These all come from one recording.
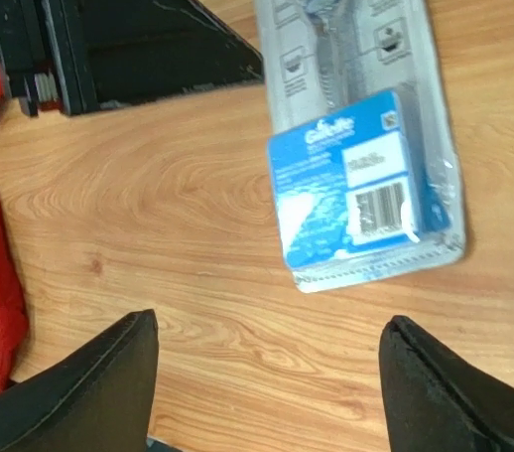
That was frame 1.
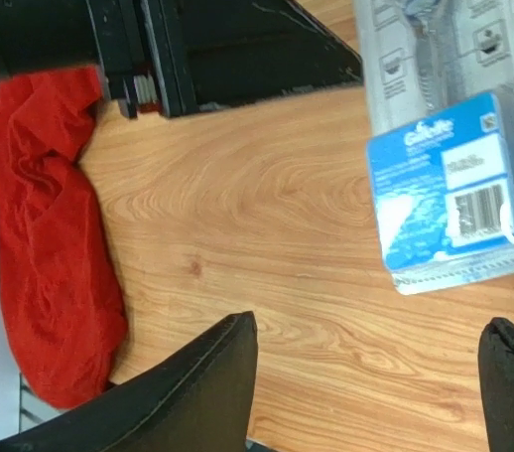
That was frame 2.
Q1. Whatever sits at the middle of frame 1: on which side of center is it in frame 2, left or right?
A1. Right

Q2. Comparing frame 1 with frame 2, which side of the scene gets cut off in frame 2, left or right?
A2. Right

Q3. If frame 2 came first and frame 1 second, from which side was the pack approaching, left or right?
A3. Right

